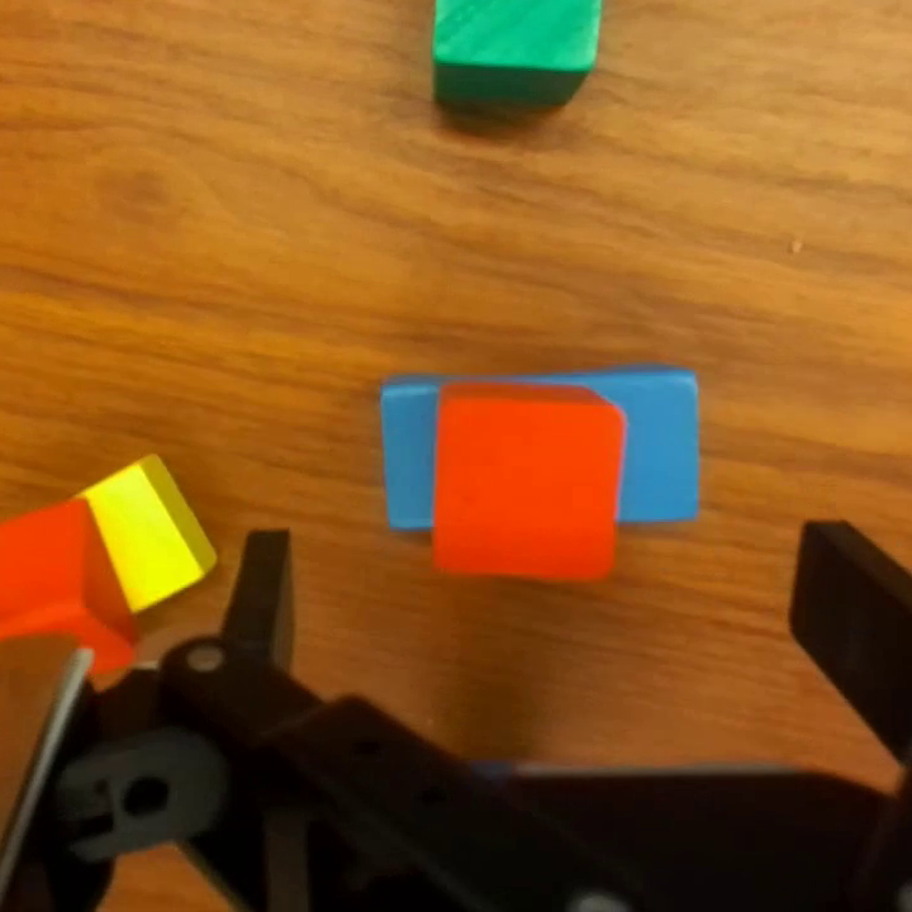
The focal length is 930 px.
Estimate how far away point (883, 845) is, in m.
0.075
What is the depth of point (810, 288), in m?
0.191
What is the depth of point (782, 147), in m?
0.187
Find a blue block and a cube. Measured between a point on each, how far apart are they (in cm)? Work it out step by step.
Blue block: at (651, 390), depth ≈ 16.7 cm
Cube: at (527, 438), depth ≈ 15.2 cm
Offset in the image plane ≈ 2.6 cm
Depth offset = 16.7 - 15.2 = 1.5 cm
Total distance = √(offset in the image plane² + depth offset²) = √(2.6² + 1.5²) = 3.0 cm
